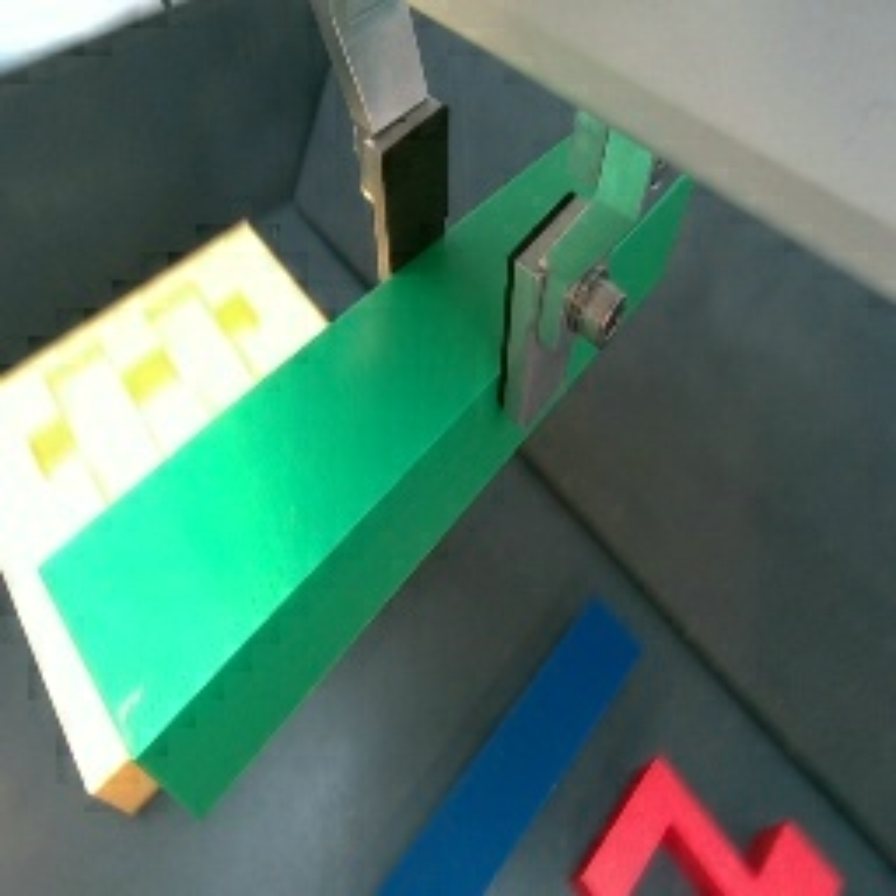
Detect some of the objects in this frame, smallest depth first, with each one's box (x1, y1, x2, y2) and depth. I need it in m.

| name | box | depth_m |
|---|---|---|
| blue rectangular block | [382, 606, 637, 896] | 0.280 |
| red zigzag block | [578, 760, 844, 896] | 0.294 |
| yellow slotted block | [0, 224, 326, 812] | 0.357 |

